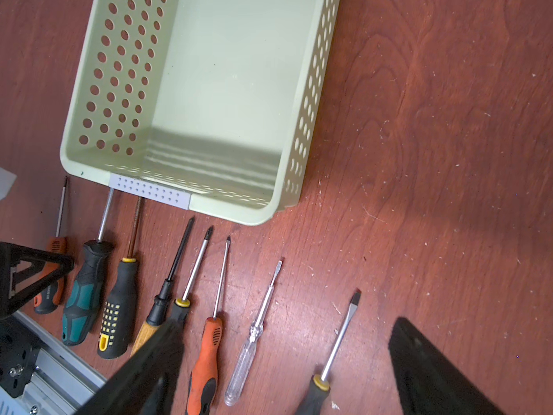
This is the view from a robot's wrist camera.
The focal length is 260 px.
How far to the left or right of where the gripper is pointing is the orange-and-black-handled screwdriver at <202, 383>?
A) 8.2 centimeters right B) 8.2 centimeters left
B
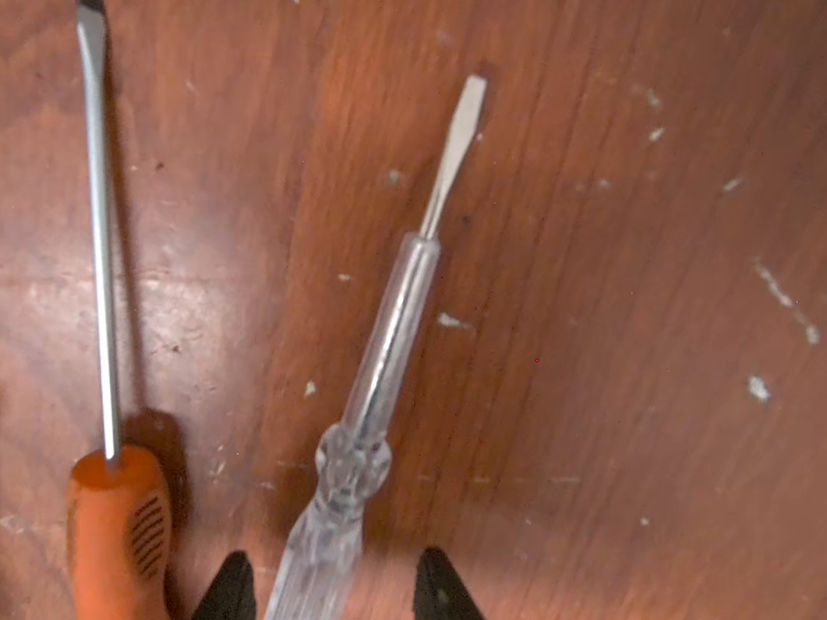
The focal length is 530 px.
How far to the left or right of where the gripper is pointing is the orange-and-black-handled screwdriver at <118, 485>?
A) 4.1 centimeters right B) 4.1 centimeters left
B
